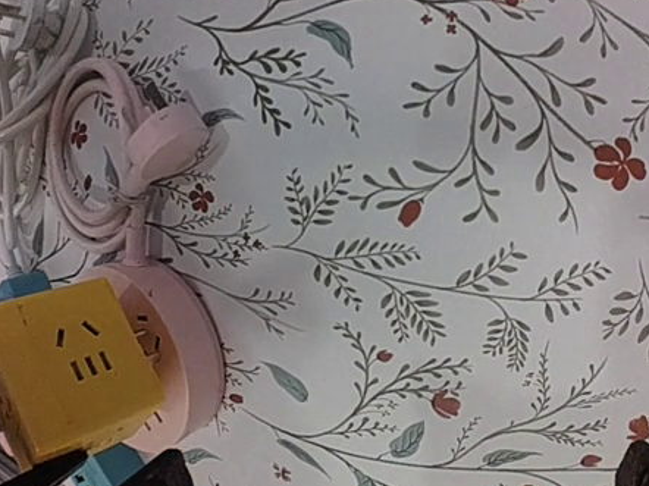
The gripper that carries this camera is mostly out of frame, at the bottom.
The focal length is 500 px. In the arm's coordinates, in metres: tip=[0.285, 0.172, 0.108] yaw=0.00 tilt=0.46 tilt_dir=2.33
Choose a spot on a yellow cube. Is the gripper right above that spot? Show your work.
Yellow cube: at (71, 381)
Where the gripper would land: (487, 333)
Offset right in the picture ≈ -0.129 m
Offset up in the picture ≈ -0.006 m
Picture right, in the arm's axes = (cos(yaw), sin(yaw)) = (cos(0.00), sin(0.00)) = (1.000, 0.000)
Picture up, in the arm's axes = (-sin(yaw), cos(yaw)) = (0.000, 1.000)
Move = offset right × picture right + offset up × picture up = -0.129 × (1.000, 0.000) + (-0.006) × (0.000, 1.000) = (-0.129, -0.006) m
Target = tip + move = (0.285, 0.172) + (-0.129, -0.006) = (0.156, 0.166) m
Length of the move = √((-0.129)² + (-0.006)²) = 0.129 m
Lined up (within 0.02 m)? 0.129 ≥ 0.02, so no
